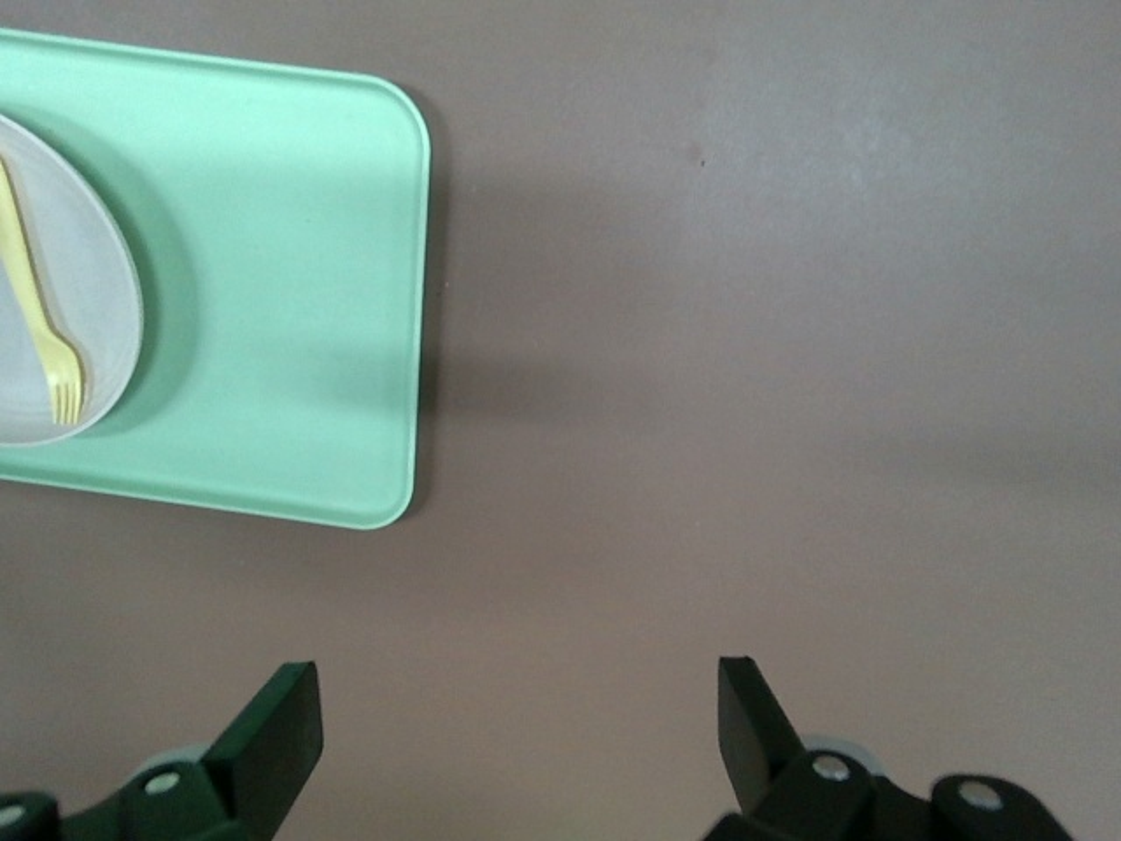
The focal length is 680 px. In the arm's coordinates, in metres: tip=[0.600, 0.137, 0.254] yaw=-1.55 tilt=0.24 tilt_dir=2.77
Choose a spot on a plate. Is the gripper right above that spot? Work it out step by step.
Plate: pixel (79, 246)
Spot straight below the gripper: (581, 382)
Offset right in the picture ≈ -0.292 m
Offset up in the picture ≈ 0.082 m
Picture right, in the arm's axes = (cos(yaw), sin(yaw)) = (cos(-1.55), sin(-1.55)) = (0.021, -1.000)
Picture up, in the arm's axes = (-sin(yaw), cos(yaw)) = (1.000, 0.021)
Move = offset right × picture right + offset up × picture up = -0.292 × (0.021, -1.000) + 0.082 × (1.000, 0.021) = (0.076, 0.294) m
Goal = tip + move = (0.600, 0.137) + (0.076, 0.294) = (0.676, 0.431) m
Distance to move = √(0.076² + 0.294²) = 0.304 m
Lined up (within 0.02 m)? 0.304 ≥ 0.02, so no
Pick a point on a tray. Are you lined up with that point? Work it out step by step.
Tray: pixel (298, 298)
Spot straight below the gripper: (581, 382)
Offset right in the picture ≈ -0.165 m
Offset up in the picture ≈ 0.050 m
Picture right, in the arm's axes = (cos(yaw), sin(yaw)) = (cos(-1.55), sin(-1.55)) = (0.021, -1.000)
Picture up, in the arm's axes = (-sin(yaw), cos(yaw)) = (1.000, 0.021)
Move = offset right × picture right + offset up × picture up = -0.165 × (0.021, -1.000) + 0.050 × (1.000, 0.021) = (0.047, 0.166) m
Goal = tip + move = (0.600, 0.137) + (0.047, 0.166) = (0.647, 0.303) m
Distance to move = √(0.047² + 0.166²) = 0.173 m
Lined up (within 0.02 m)? 0.173 ≥ 0.02, so no
